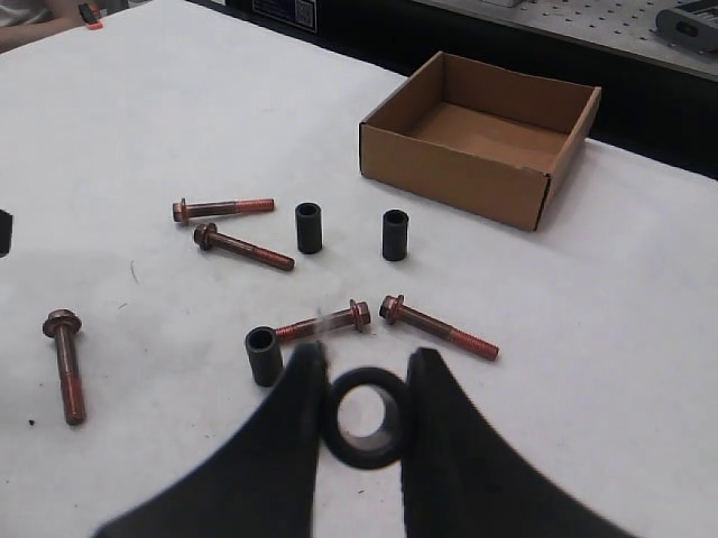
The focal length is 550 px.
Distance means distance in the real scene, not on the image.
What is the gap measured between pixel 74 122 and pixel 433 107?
32.8 cm

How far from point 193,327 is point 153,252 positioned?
0.077 metres

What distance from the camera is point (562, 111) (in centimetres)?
48.6

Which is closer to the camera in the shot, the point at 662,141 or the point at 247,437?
the point at 247,437

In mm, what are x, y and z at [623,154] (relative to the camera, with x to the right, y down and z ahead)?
(219, -78, 470)

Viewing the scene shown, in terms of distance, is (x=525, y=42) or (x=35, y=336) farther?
(x=525, y=42)

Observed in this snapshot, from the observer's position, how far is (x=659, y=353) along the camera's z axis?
1.041ft

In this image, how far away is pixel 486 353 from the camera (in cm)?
31.1

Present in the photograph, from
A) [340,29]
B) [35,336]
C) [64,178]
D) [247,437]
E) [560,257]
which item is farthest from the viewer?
[340,29]

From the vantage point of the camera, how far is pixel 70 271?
35.9 cm

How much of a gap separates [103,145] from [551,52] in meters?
0.417

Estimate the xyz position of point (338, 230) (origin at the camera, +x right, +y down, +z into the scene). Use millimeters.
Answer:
(-21, -11, 391)

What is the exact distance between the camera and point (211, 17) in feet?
2.223

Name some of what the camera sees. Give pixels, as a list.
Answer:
- sleeve (337, 432)

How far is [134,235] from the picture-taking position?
38.5 centimetres

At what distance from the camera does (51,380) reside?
0.983 feet

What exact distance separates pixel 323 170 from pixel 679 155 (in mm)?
321

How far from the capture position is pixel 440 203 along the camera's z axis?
41.7cm
